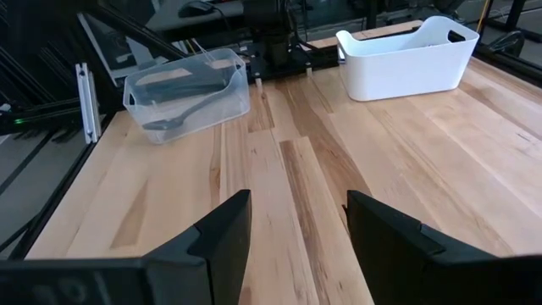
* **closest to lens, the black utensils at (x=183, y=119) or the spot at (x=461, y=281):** The spot at (x=461, y=281)
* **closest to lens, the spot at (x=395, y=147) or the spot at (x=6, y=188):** The spot at (x=395, y=147)
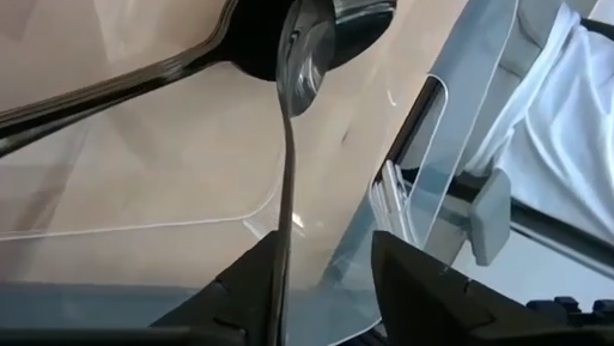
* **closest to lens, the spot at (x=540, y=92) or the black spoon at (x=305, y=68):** The black spoon at (x=305, y=68)
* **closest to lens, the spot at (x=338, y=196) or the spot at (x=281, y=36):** The spot at (x=281, y=36)
